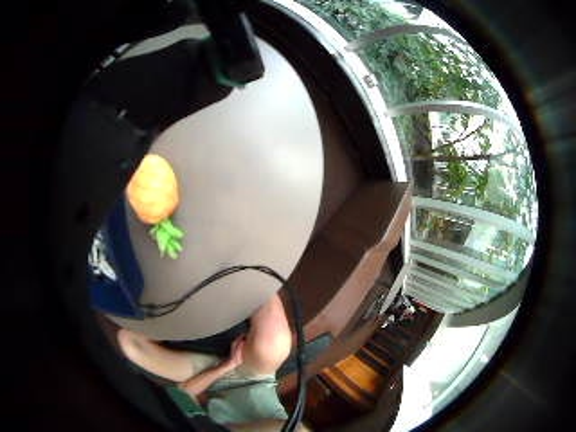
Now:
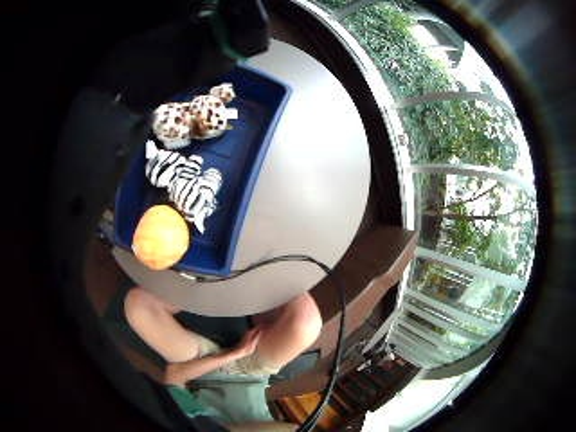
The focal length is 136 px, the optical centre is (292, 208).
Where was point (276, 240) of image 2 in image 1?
[196, 261]
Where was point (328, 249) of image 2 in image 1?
[279, 248]
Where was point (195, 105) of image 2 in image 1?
out of view
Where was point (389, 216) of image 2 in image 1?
[375, 171]
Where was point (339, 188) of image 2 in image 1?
[265, 162]
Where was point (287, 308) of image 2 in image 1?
[251, 323]
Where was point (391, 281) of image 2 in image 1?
[390, 245]
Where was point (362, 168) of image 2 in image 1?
[302, 121]
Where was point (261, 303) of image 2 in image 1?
[222, 322]
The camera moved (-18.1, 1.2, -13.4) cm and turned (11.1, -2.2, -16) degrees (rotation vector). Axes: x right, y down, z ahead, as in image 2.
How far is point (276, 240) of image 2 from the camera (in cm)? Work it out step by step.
Match in image 1: (196, 261)
Lens distortion: too large to triangulate
Depth by eye ≈ 36.0 cm
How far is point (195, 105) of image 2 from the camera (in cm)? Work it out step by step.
Match in image 1: out of view, so can't triangulate
Depth by eye ≈ 16.2 cm
